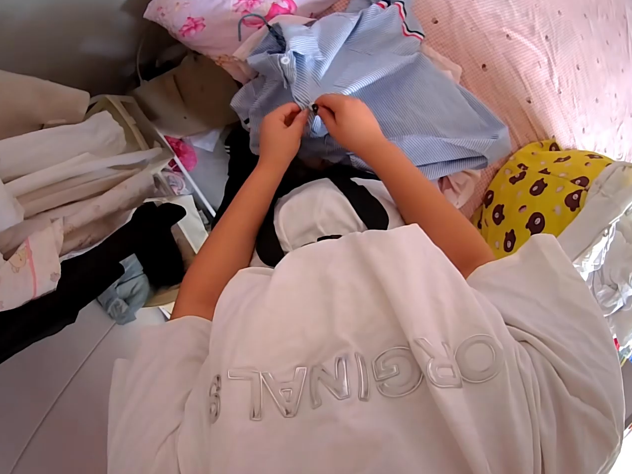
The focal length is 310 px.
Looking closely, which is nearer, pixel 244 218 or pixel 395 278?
pixel 395 278

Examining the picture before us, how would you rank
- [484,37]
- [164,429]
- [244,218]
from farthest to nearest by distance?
[484,37], [244,218], [164,429]

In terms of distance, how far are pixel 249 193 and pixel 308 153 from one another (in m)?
0.33

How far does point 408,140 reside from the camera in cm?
50.6

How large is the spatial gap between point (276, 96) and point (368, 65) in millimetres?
172

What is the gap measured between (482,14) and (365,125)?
0.59m

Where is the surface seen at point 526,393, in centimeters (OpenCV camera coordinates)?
(11.7, 8.6, 12.3)

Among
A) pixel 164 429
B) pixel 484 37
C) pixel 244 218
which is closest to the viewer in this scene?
pixel 164 429

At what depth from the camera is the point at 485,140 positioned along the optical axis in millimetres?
475

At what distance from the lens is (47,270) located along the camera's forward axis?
9.38 inches

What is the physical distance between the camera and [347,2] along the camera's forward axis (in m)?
0.53

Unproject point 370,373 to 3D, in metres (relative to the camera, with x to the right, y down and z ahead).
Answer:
(0.033, 0.083, 0.171)

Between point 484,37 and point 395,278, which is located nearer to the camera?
point 395,278

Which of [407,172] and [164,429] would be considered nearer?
[164,429]

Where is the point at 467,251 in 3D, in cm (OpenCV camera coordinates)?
(18.3, 1.8, 33.7)

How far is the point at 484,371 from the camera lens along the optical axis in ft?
0.47

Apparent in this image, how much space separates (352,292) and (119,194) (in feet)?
1.56

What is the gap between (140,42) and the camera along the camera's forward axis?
669 millimetres

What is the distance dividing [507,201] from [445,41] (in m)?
0.40

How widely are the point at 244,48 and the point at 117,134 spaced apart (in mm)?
312

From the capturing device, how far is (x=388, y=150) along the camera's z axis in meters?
0.38

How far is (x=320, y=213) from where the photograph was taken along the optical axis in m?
0.35

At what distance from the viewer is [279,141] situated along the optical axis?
1.294 ft
